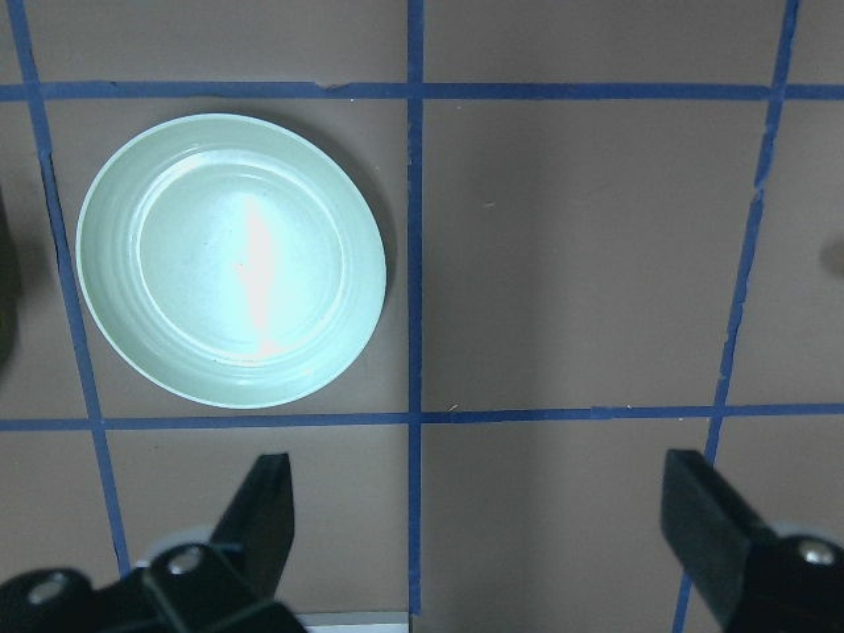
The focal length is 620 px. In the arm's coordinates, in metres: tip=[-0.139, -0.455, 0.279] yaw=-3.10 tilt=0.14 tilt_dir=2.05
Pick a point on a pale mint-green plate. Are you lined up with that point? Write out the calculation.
Pale mint-green plate: pixel (232, 273)
Spot straight below the gripper: (433, 238)
Gap right in the picture ≈ -0.138 m
Gap up in the picture ≈ -0.018 m
Picture right, in the arm's axes = (cos(yaw), sin(yaw)) = (cos(-3.10), sin(-3.10)) = (-0.999, -0.042)
Picture up, in the arm's axes = (-sin(yaw), cos(yaw)) = (0.042, -0.999)
Move = gap right · picture right + gap up · picture up = -0.138 · (-0.999, -0.042) + (-0.018) · (0.042, -0.999) = (0.137, 0.024) m
New position = tip + move = (-0.139, -0.455) + (0.137, 0.024) = (-0.002, -0.431) m
Length of the move = √(0.137² + 0.024²) = 0.139 m
Lined up (within 0.02 m)? 0.139 ≥ 0.02, so no
